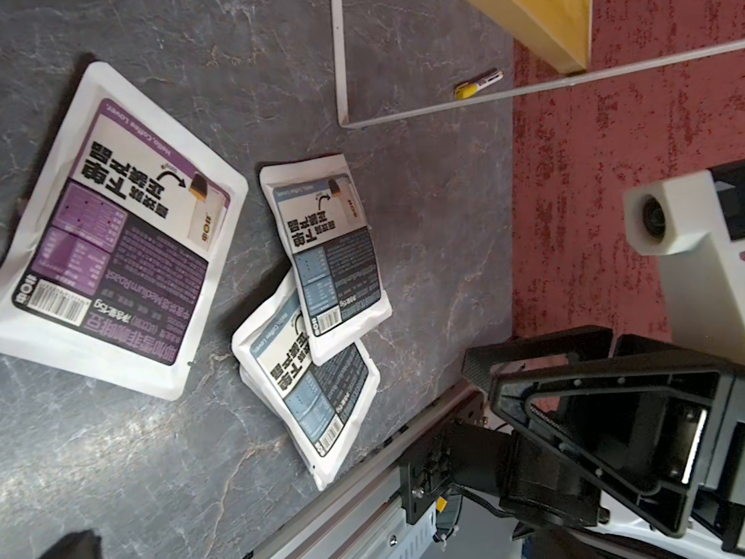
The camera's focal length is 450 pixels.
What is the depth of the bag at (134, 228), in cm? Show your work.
Physical size ≈ 12.1 cm
Opposite edges: (70, 370), (181, 126)
Apparent size = sqrt((181 - 70)^2 + (370 - 126)^2) = 268 px
Distance = focal length * physical size / apparent size = 450 * 12.1 / 268 = 20.3 cm
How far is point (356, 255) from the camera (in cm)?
33.0
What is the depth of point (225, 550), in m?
0.277
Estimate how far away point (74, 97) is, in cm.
19.3
